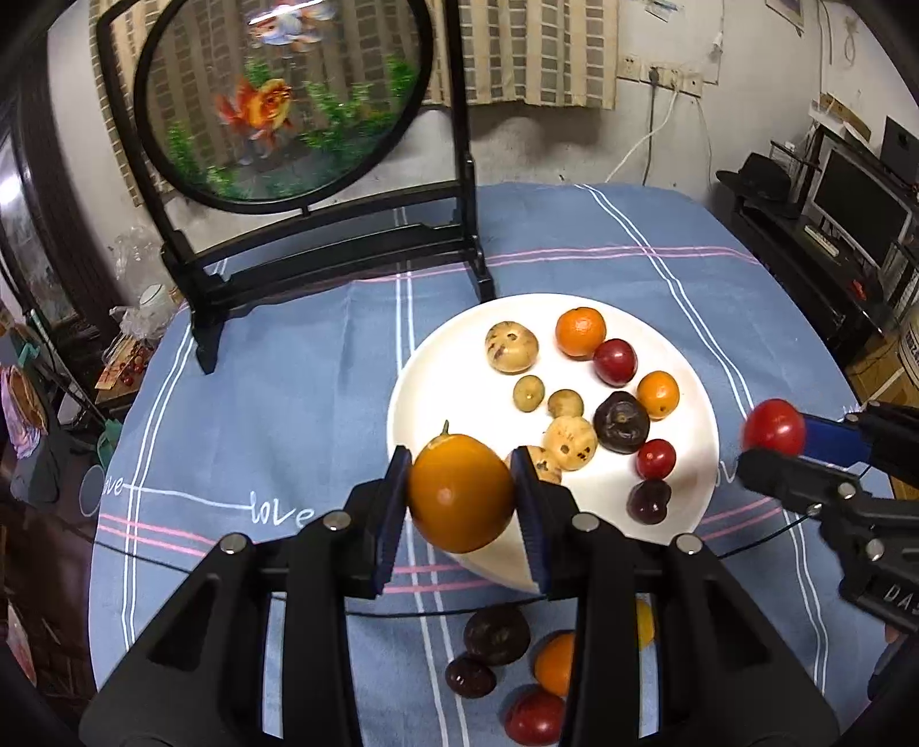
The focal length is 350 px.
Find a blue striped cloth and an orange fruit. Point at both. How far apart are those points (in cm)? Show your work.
Blue striped cloth: pixel (263, 445), depth ~ 27.2 cm
Orange fruit: pixel (579, 328), depth ~ 28.0 cm
Gap in the image plane ~ 29.1 cm
Depth gap = 28.0 - 27.2 = 0.8 cm
Straight-line distance = sqrt(gap in the image plane**2 + depth gap**2) = sqrt(29.1**2 + 0.8**2) = 29.1 cm
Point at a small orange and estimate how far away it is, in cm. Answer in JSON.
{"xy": [659, 392], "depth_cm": 24.1}
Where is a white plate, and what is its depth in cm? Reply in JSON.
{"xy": [448, 380], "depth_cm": 28.9}
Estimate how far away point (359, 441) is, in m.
0.272
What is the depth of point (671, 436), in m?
0.246
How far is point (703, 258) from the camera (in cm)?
37.5
